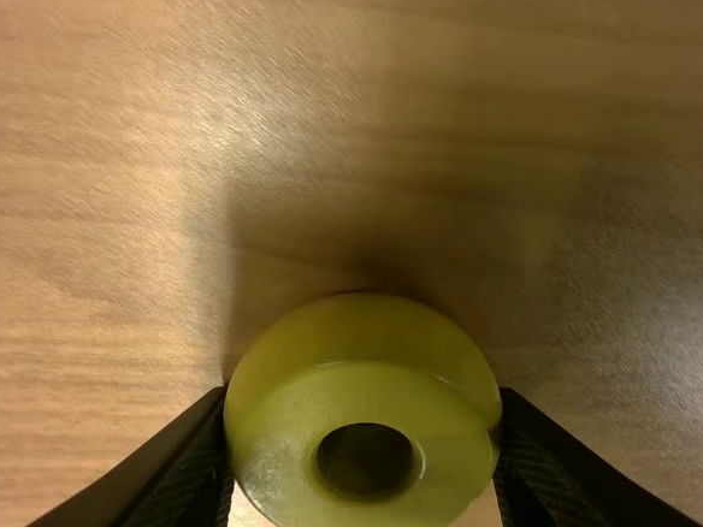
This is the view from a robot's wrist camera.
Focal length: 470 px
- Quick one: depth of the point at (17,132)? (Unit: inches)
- 2.9 in
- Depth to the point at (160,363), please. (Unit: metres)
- 0.092 m
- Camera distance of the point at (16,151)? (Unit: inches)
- 2.9 in
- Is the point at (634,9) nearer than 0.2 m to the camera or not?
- Yes
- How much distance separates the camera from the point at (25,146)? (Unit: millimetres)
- 74 mm
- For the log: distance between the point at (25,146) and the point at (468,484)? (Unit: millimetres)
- 89 mm
